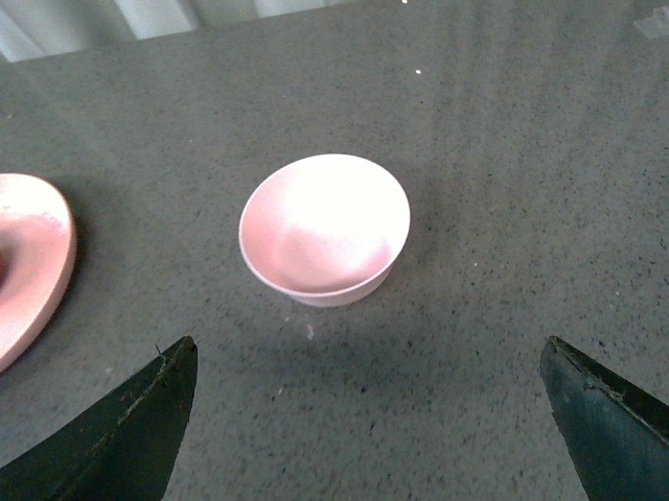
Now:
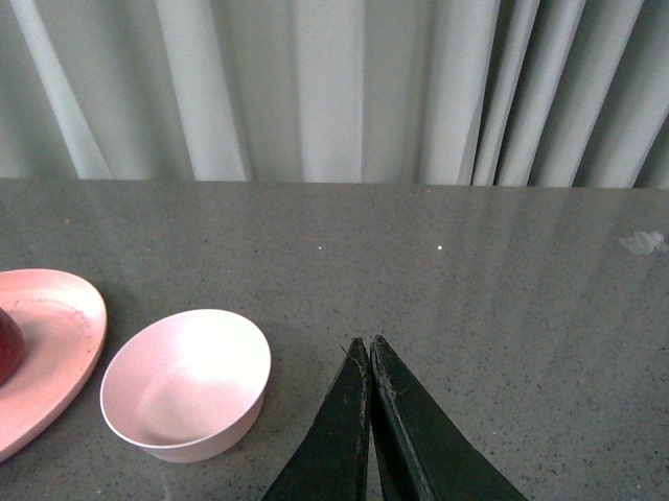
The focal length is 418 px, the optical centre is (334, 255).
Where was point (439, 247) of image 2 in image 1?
[417, 72]
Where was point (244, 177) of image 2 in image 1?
[189, 26]
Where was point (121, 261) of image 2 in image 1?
[77, 150]
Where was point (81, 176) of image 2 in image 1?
[10, 59]
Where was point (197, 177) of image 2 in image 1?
[137, 36]
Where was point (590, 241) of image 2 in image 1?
[596, 32]
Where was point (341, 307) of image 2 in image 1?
hidden
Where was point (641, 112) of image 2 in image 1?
out of view
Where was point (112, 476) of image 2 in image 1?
[116, 357]
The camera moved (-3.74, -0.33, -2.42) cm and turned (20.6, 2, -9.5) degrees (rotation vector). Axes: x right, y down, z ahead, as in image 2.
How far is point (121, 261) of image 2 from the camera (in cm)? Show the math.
Same point in image 1: (77, 150)
Lens distortion: small
Without the rotation = (77, 150) rotated by (-20.6, -2, 9.5) degrees = (76, 260)
Shift in x = 76 - 121 = -45 px
Pixels from centre = 76 - 334 = -258 px
Depth = (focal length * move right - pixels from centre * move ahead) / shift = (418 * (-3.74) - (-258) * (-2.42)) / (-45) = (-1563.32 - 624.36) / (-45) = -2187.68 / (-45) = 48.6 cm
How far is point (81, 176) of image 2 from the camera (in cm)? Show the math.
Same point in image 1: (10, 59)
Lens distortion: small
Without the rotation = (10, 59) rotated by (-20.6, -2, 9.5) degrees = (47, 173)
Shift in x = 47 - 81 = -34 px
Pixels from centre = 47 - 334 = -287 px
Depth = (focal length * move right - pixels from centre * move ahead) / shift = (418 * (-3.74) - (-287) * (-2.42)) / (-34) = (-1563.32 - 694.54) / (-34) = -2257.86 / (-34) = 66.4 cm
